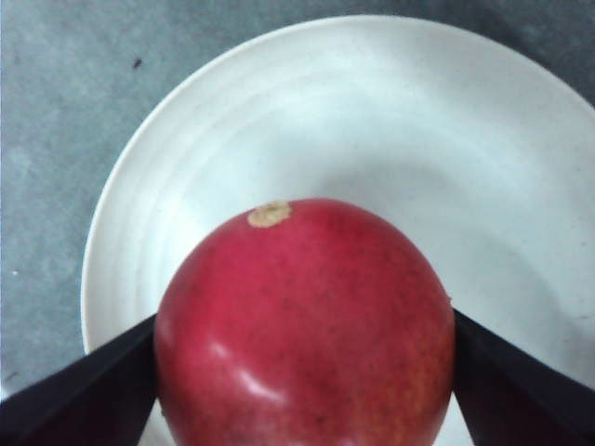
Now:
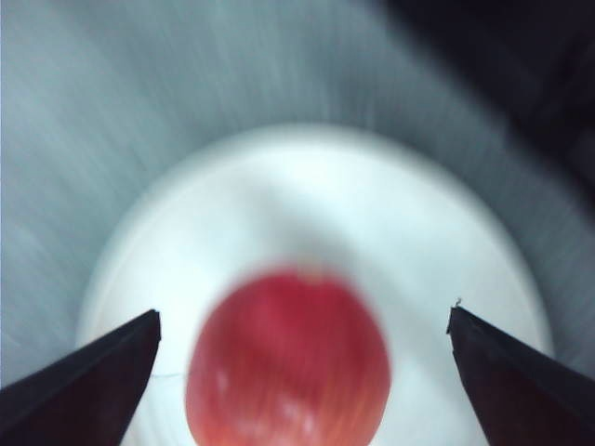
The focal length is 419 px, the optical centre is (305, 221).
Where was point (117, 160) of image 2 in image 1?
[98, 58]
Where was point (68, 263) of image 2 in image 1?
[57, 189]
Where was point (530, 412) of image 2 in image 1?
on the gripper
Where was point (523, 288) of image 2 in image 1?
out of view
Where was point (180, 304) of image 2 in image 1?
[187, 235]
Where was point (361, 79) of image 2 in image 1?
out of view
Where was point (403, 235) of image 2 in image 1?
[468, 143]
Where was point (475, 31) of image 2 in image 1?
out of view
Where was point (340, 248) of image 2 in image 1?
[382, 163]
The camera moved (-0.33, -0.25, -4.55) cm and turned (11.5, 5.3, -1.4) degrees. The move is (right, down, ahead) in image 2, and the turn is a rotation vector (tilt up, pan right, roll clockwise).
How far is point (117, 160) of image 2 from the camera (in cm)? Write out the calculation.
Same point in image 1: (98, 58)
Lens distortion: small
Corrected for the turn = (98, 58) rotated by (-11.5, -5.3, 1.4) degrees = (64, 138)
Parallax in x = 64 − 117 = -53 px
Pixels from centre = 64 − 305 = -241 px
Depth = (focal length × move right − pixels from centre × move ahead) / parallax = (419 × (-0.33) − (-241) × (-4.55)) / (-53) = (-138.27 − 1096.55) / (-53) = -1234.82 / (-53) = 23.3 cm
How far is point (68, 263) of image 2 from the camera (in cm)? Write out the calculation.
Same point in image 1: (57, 189)
Lens distortion: small
Corrected for the turn = (57, 189) rotated by (-11.5, -5.3, 1.4) degrees = (0, 267)
Parallax in x = 0 − 68 = -68 px
Pixels from centre = 0 − 305 = -305 px
Depth = (focal length × move right − pixels from centre × move ahead) / parallax = (419 × (-0.33) − (-305) × (-4.55)) / (-68) = (-138.27 − 1387.75) / (-68) = -1526.02 / (-68) = 22.4 cm
